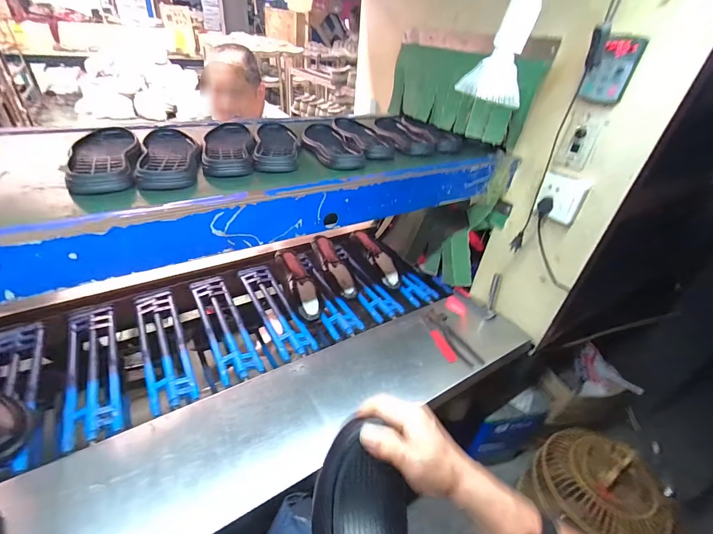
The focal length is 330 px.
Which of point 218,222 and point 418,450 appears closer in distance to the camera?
point 418,450

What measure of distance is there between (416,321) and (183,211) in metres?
0.66

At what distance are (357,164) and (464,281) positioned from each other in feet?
1.74

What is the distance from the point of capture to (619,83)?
60.9cm

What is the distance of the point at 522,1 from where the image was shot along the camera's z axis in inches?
16.24

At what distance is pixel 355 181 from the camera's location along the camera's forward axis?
571 mm

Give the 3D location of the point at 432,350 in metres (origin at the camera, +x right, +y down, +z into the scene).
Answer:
(0.189, 0.207, 0.829)

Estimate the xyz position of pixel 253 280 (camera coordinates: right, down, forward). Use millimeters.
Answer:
(-328, 42, 1063)

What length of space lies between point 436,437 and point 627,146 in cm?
65.8

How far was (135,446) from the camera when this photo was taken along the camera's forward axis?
584mm

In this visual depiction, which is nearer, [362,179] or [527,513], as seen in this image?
[527,513]

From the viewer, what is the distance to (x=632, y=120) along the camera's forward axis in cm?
61.6

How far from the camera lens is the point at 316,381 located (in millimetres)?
732

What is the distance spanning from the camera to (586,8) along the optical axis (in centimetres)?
60.9

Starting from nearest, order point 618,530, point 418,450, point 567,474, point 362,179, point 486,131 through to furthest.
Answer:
point 418,450 < point 362,179 < point 486,131 < point 618,530 < point 567,474

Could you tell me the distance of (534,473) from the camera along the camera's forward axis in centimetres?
116.4

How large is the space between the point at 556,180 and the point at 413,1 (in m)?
0.68

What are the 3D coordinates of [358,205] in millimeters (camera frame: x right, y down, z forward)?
(3, -110, 596)

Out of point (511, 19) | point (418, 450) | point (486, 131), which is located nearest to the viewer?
point (418, 450)

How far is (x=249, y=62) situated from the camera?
1.13m

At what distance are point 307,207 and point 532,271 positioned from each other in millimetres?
633

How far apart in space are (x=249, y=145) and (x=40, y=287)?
0.41 metres
